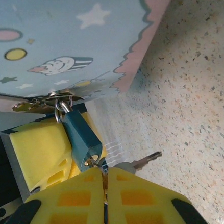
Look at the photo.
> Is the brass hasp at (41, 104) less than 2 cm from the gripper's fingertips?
no
